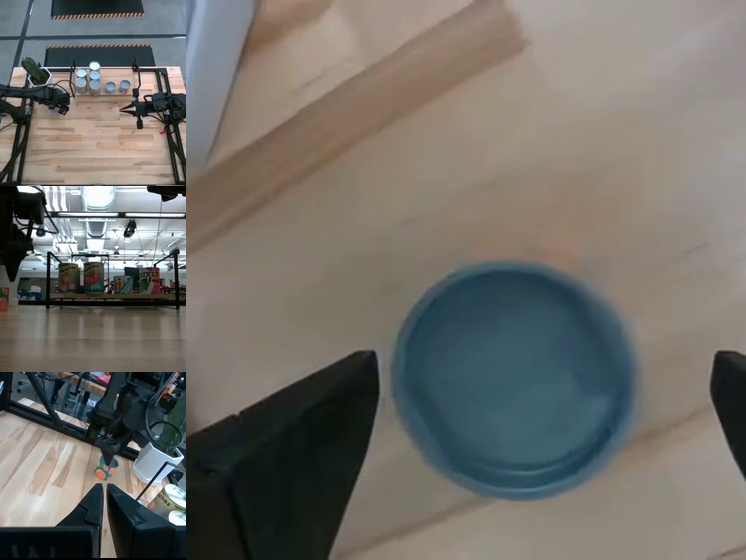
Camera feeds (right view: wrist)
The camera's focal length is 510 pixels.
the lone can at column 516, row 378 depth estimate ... 15.7 cm.
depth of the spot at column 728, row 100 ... 16.9 cm.
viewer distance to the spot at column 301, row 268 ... 21.0 cm.
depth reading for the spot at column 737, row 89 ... 16.8 cm.
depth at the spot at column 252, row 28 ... 19.9 cm.
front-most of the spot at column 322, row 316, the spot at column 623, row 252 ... The spot at column 623, row 252.
